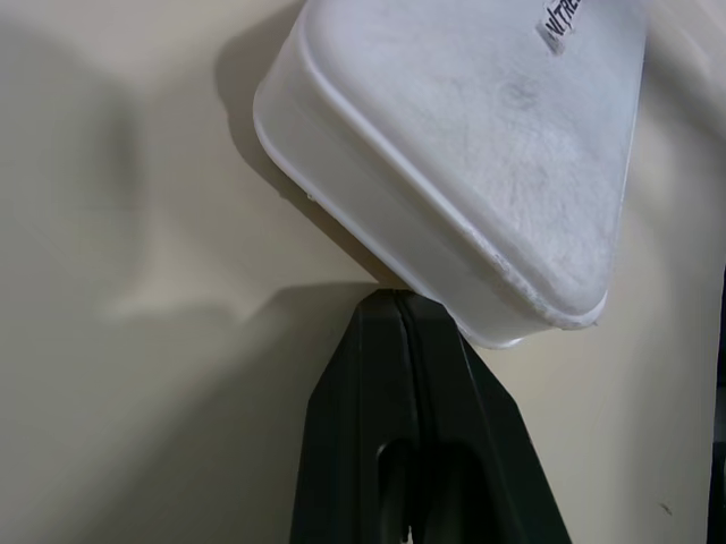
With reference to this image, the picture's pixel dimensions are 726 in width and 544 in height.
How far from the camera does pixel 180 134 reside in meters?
0.090

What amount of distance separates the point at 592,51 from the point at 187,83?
4.13 inches

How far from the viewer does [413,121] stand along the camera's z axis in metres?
0.072

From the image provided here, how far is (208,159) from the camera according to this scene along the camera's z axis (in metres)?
0.091

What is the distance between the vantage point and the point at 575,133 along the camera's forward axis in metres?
0.099

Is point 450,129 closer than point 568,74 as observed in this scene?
Yes

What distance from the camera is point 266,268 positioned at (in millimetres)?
92

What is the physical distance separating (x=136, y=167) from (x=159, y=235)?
1.4 cm

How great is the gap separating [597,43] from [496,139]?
71mm

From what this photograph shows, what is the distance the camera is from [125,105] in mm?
86

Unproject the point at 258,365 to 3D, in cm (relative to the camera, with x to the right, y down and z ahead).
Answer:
(-2.0, 1.7, 8.5)

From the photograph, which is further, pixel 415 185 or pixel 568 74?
pixel 568 74

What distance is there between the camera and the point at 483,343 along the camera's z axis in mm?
96

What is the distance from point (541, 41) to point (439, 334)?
7.8cm

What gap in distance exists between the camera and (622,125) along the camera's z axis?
4.50 inches

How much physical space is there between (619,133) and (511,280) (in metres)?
0.064

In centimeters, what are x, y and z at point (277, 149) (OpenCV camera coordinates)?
(-1.6, -2.3, 8.2)

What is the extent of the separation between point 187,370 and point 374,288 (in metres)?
0.043

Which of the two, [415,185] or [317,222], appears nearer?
[415,185]

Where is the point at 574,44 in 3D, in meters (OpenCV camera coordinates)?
(0.054, -0.060, 0.114)

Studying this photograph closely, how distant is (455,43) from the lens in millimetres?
86
